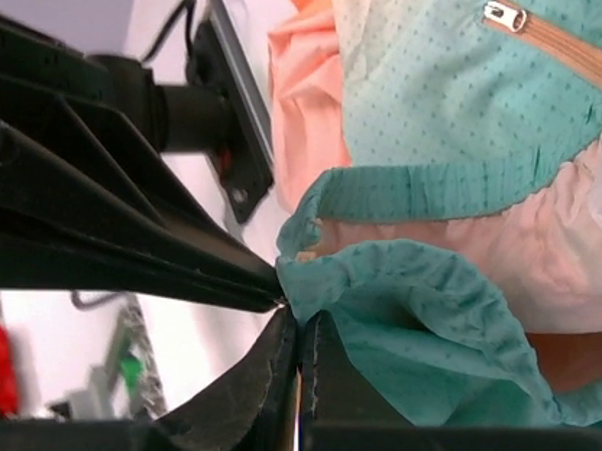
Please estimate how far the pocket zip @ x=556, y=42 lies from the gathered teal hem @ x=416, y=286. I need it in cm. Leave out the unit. 13.0
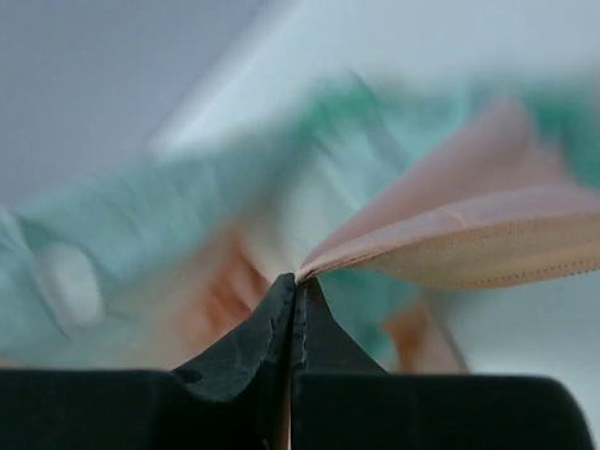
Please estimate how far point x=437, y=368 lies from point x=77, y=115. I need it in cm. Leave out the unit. 54.5
